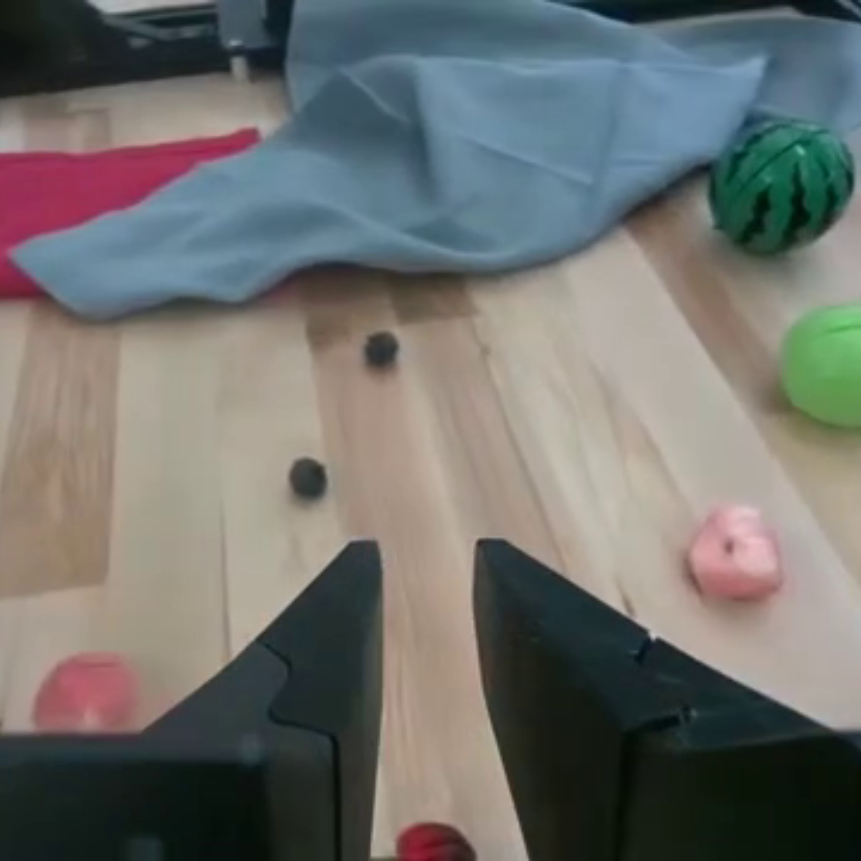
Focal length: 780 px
Right or left? Which way must the dark green striped melon ball located at (x=783, y=182) be moved for it to appear horizontally centred in the photo? left
Compared with 0.088 m, is the dark green striped melon ball located at (x=783, y=182) narrower? Write 1 for yes and 0 for no. 1
Tell me whether the bright green ball located at (x=852, y=364) needs to go down or up in the image to reach the dark green striped melon ball located at (x=783, y=182). up
